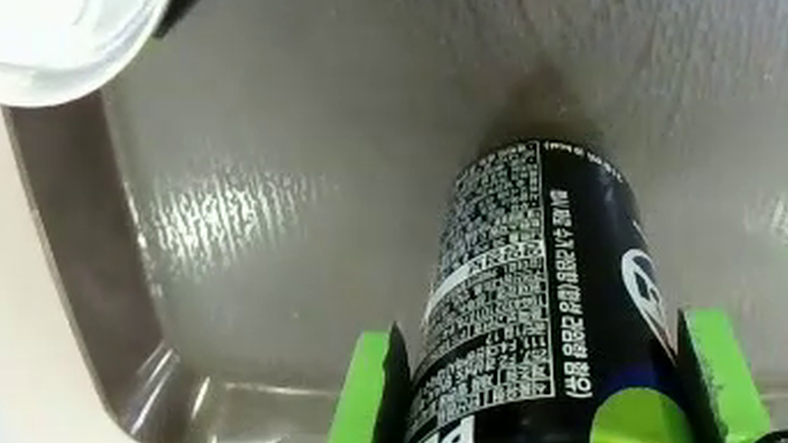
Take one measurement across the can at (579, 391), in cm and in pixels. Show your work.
True size ≈ 4.2 cm
Edge pixels: (411, 391), (680, 391)
Apparent size = 680 − 411 = 269 px
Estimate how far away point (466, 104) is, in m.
0.22
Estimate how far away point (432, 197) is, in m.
0.24
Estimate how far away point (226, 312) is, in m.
0.26
